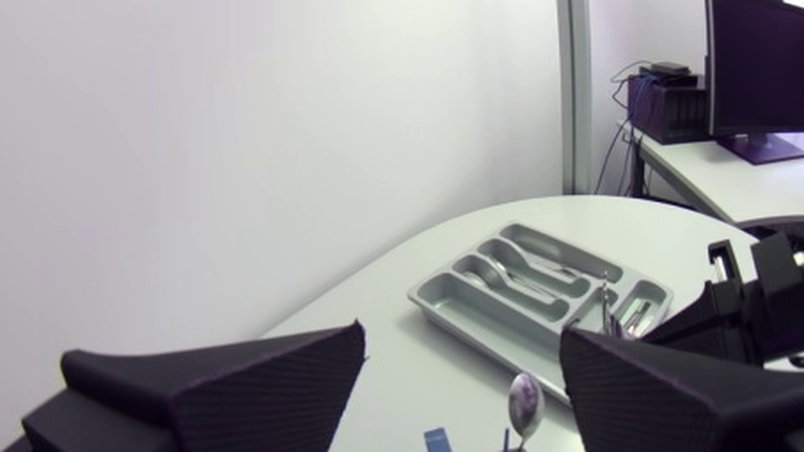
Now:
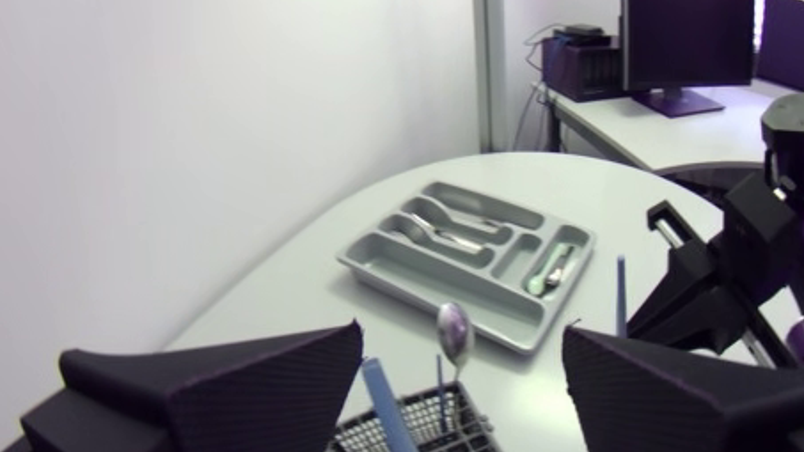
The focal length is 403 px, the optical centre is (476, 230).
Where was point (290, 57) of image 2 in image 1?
[371, 86]
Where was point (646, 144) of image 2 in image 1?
[729, 193]
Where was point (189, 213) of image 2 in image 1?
[259, 236]
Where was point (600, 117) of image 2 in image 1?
[684, 162]
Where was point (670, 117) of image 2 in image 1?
[753, 164]
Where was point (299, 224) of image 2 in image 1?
[372, 254]
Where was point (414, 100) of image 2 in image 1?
[497, 135]
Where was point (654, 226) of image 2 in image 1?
moved
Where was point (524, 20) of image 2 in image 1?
[611, 55]
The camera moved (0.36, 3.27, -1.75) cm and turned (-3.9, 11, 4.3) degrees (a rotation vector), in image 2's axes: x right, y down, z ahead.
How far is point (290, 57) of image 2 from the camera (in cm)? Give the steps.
In image 1: (371, 86)
Lens distortion: too large to triangulate
Depth by eye ≈ 68.1 cm
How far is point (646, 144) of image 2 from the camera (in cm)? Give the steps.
In image 1: (729, 193)
Lens distortion: too large to triangulate
Depth by eye ≈ 105.5 cm
